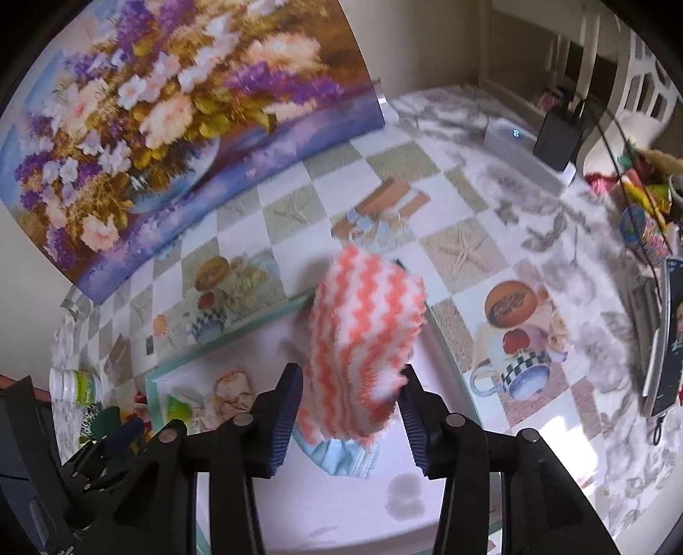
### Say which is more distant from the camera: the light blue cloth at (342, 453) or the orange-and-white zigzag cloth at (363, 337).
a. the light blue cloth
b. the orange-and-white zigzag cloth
a. the light blue cloth

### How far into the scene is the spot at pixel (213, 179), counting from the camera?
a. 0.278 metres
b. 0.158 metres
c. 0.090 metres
a. 0.278 metres

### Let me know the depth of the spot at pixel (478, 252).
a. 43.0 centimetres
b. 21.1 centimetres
b. 21.1 centimetres

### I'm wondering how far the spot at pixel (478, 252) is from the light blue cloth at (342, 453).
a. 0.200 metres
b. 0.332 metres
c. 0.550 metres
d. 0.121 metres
a. 0.200 metres

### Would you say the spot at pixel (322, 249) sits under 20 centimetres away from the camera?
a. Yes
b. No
b. No

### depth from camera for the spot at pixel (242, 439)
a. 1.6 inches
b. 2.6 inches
b. 2.6 inches

